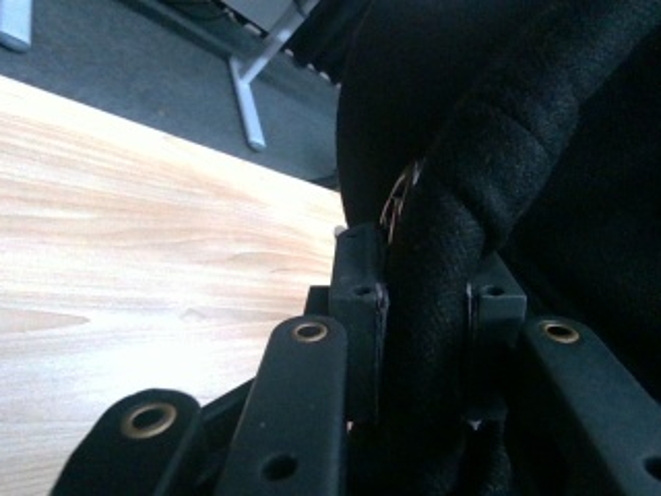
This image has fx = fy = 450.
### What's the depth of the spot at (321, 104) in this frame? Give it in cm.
Somewhere near 224.2 cm.

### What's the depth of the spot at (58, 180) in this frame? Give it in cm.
Somewhere near 33.5 cm.

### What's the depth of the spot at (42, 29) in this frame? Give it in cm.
Somewhere near 125.4 cm.

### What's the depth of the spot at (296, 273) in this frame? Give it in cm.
Somewhere near 46.3 cm.

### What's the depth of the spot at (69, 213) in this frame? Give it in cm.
Somewhere near 32.6 cm.

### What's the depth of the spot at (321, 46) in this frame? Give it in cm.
Somewhere near 224.8 cm.

